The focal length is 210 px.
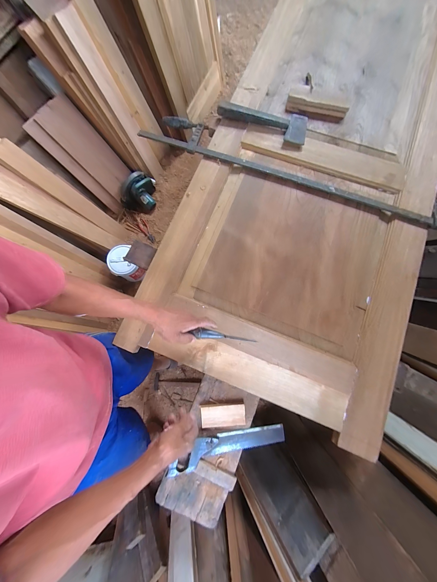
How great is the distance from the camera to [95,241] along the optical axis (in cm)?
120.9

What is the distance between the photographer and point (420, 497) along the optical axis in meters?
0.50

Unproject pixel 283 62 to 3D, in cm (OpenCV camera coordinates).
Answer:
(27.5, -96.7, 87.6)

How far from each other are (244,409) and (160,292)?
439 millimetres

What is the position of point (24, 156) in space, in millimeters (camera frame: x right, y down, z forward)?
(-841, -585, 901)

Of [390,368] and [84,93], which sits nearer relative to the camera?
[390,368]

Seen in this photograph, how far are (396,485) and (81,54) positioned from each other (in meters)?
1.98

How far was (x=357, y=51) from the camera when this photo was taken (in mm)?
899

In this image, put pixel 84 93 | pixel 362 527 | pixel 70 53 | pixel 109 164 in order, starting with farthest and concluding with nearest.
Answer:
pixel 109 164 → pixel 84 93 → pixel 70 53 → pixel 362 527

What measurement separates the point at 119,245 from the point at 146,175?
611 mm

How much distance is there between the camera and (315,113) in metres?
0.80

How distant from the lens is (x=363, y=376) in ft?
1.99

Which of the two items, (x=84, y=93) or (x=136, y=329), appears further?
(x=84, y=93)

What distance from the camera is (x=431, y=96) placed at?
807 millimetres

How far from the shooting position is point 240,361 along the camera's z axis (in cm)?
61.5

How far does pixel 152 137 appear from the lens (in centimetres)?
76.1

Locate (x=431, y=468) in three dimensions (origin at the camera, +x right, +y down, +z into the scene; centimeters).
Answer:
(52.7, 44.1, 51.5)

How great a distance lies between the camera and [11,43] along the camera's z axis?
0.95 metres

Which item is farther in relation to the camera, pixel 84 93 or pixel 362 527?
pixel 84 93

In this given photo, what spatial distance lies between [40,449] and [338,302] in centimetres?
72.2

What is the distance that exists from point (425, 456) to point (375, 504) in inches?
7.22

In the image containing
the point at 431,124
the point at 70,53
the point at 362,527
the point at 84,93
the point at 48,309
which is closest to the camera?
the point at 48,309

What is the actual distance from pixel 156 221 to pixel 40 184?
640 millimetres
